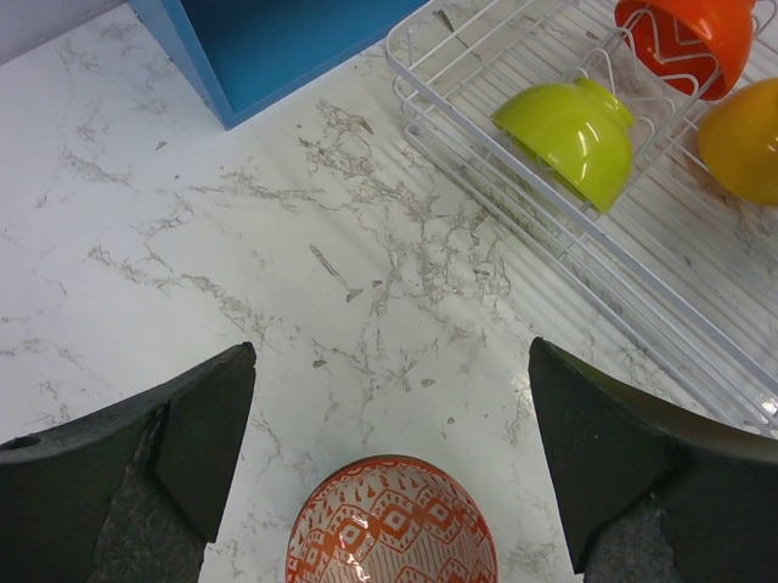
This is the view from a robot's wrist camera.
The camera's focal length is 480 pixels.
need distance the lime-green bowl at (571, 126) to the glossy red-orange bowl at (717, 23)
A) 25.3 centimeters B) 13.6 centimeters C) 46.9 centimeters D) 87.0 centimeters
B
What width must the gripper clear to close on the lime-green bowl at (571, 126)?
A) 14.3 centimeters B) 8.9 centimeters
B
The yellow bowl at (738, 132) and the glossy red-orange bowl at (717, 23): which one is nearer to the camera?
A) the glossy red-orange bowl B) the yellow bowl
A
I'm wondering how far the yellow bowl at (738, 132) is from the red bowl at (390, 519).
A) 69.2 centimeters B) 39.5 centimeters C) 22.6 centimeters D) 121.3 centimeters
B
